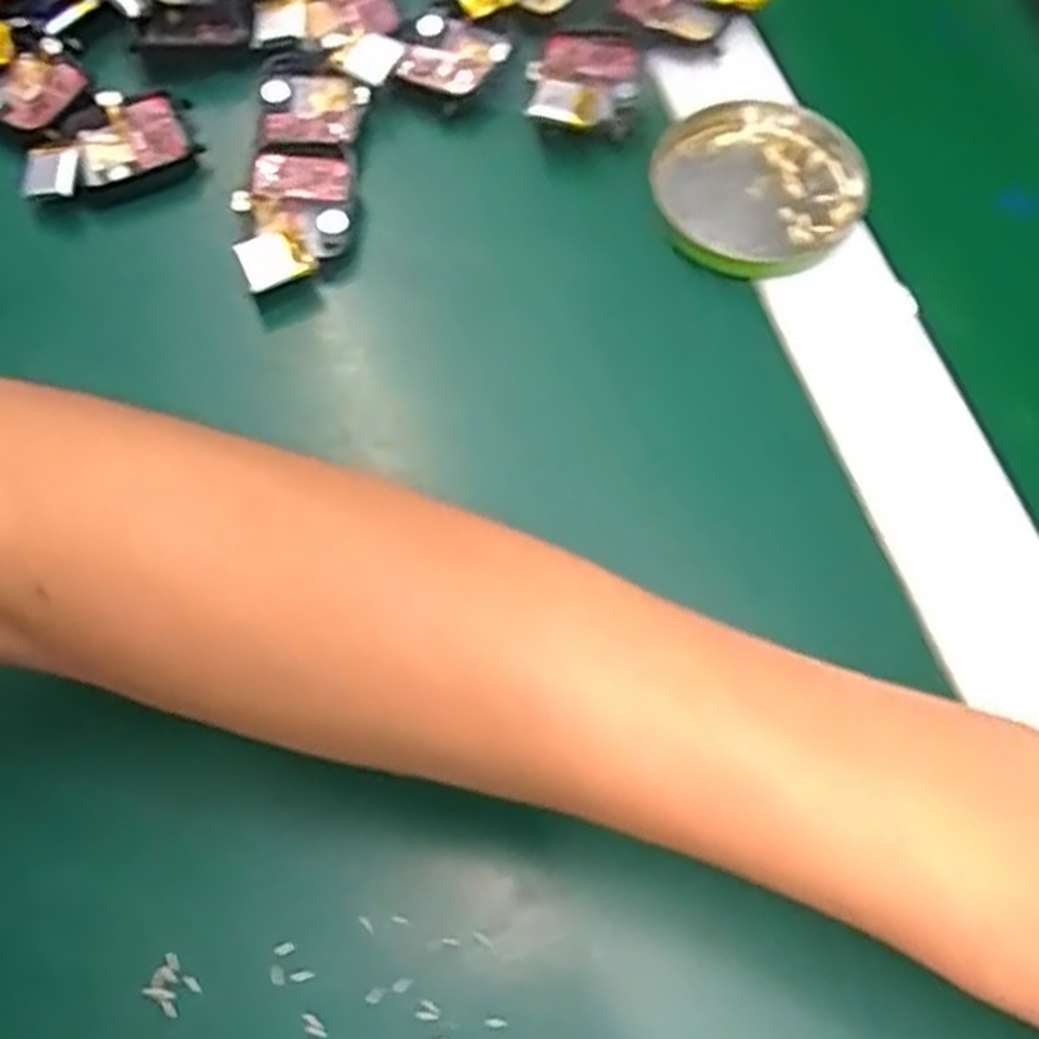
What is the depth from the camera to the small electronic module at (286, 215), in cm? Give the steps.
Opposite edges: (266, 151), (266, 295)
Physical size parallel to the image plane ≈ 4.7 cm
Size in pixels = 295 − 151 = 144 px
Focal length ≈ 1090 px
Distance = focal length × physical size ÷ size in pixels = 1090 × 4.7 ÷ 144 = 35.6 cm
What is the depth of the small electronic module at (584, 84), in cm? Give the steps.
Opposite edges: (526, 75), (641, 75)
Physical size parallel to the image plane ≈ 3.9 cm
Size in pixels = 641 − 526 = 115 px
Distance = focal length × physical size ÷ size in pixels = 1090 × 3.9 ÷ 115 = 37.0 cm
